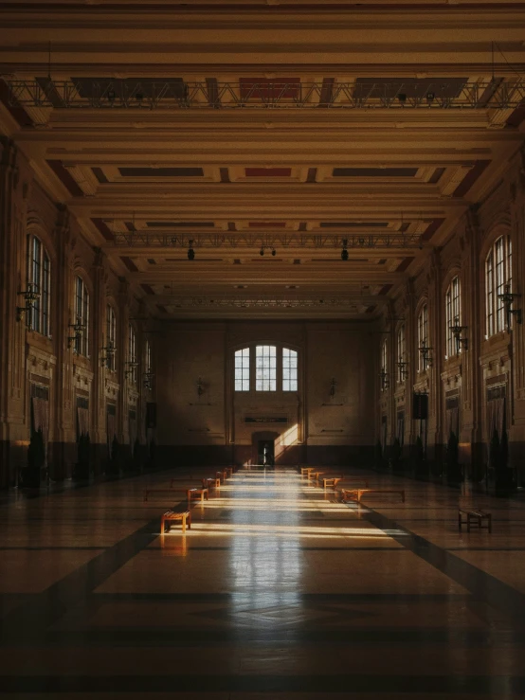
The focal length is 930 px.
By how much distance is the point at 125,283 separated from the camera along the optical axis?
42.6m

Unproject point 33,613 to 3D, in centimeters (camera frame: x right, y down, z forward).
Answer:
(-176, 203, 715)

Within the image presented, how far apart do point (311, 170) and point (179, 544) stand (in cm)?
1807

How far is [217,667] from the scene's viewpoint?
537 centimetres

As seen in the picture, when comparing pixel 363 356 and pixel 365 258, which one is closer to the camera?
pixel 365 258

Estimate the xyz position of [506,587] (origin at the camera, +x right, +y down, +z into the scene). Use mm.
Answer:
(2223, 2167, 8469)

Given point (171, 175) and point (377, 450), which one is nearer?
point (171, 175)

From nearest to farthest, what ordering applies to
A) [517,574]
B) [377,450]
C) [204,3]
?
[517,574] < [204,3] < [377,450]

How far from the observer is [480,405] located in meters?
30.0

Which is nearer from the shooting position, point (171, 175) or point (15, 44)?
point (15, 44)

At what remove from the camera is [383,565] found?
1006cm

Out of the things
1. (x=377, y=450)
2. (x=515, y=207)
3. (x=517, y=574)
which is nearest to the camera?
(x=517, y=574)

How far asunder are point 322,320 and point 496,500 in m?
33.5

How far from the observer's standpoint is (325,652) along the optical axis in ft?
18.8

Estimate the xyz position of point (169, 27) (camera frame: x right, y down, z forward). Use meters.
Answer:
(-1.78, -6.14, 17.72)

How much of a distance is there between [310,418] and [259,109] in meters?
34.3

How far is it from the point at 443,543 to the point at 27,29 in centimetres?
1242

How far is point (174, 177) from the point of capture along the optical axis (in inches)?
1121

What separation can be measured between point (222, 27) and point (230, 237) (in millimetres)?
17284

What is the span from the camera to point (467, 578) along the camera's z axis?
9.06m

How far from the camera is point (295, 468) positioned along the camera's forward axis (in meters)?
49.7

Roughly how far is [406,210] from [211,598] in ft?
82.4

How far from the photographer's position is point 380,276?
43.1m
